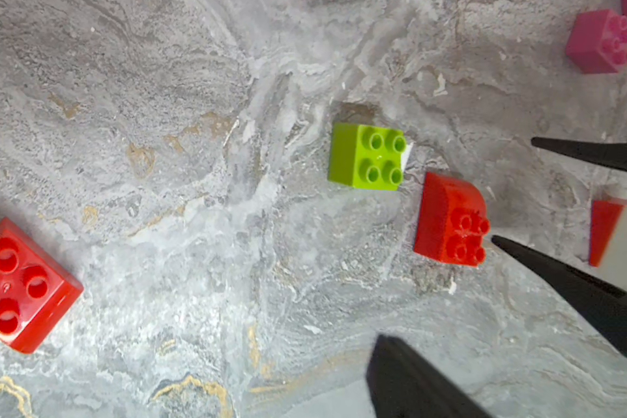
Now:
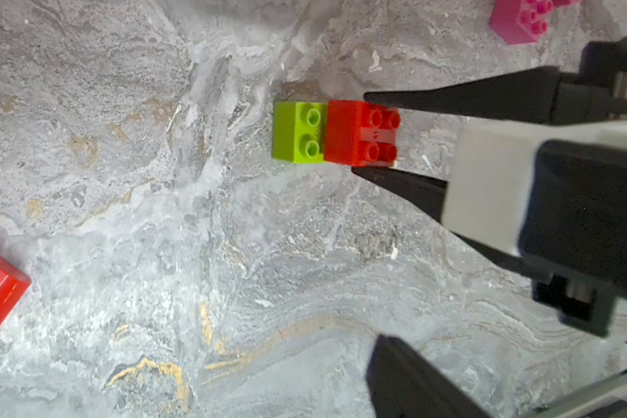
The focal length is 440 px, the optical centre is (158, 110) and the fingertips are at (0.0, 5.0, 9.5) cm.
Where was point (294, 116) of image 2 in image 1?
[354, 139]
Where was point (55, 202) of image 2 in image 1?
[110, 210]
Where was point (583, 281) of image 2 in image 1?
out of view
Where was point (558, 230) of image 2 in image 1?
out of view
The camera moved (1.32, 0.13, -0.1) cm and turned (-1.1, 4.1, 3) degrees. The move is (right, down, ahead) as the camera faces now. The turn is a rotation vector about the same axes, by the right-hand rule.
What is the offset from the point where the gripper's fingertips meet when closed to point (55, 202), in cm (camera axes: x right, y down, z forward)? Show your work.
Same point in image 1: (110, 210)
Lens distortion: small
With the camera's turn undone = (110, 210) rotated by (1.1, -4.1, -3) degrees = (83, 205)
Shift in x = 83 - 55 = 28 px
Pixels from centre = 83 - 158 = -75 px
Depth = (focal length · move right - pixels from centre · move ahead) / shift = (440 · 1.32 - (-75) · (-0.1)) / 28 = (580.8 - 7.5) / 28 = 573.3 / 28 = 20.5 cm
Right of the camera ≈ -4.8 cm
Down from the camera ≈ 4.0 cm
From the fingertips = (right, down, depth) - fingertips = (-4.8, 4.0, 20.5) - (0.0, 5.0, 9.5) = (-4.8, -1.0, 11.0) cm
Is that point where the fingertips would close? no
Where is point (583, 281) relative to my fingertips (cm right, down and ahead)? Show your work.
Same point in image 1: out of view, so can't triangulate
Depth by eye ≈ 10.0 cm
Right of the camera ≈ 9.7 cm
Down from the camera ≈ 3.6 cm
From the fingertips = (right, down, depth) - fingertips = (9.7, 3.6, 10.0) - (0.0, 5.0, 9.5) = (9.7, -1.4, 0.5) cm
Is that point where the fingertips would close? no
